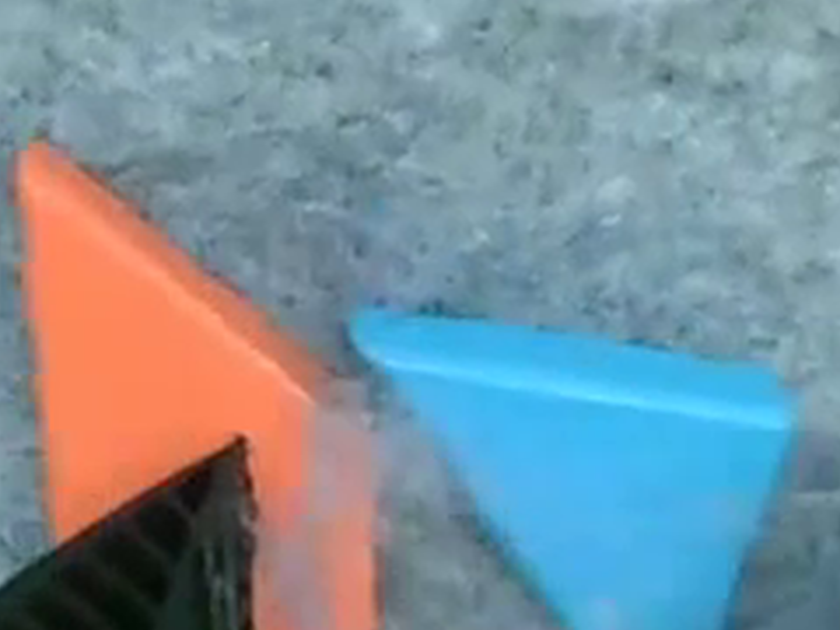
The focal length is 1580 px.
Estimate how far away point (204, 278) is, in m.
0.123
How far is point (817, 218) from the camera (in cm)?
12.1
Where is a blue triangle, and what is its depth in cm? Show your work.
Location: (607, 477)
Edges: (505, 548), (740, 360)
Span in the image = √((740 - 505)² + (548 - 360)²) = 301 px
Actual span ≈ 2.3 cm
Distance from the camera = focal length × actual span / span in the image = 1580 × 2.3 / 301 = 12.1 cm
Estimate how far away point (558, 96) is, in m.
0.117
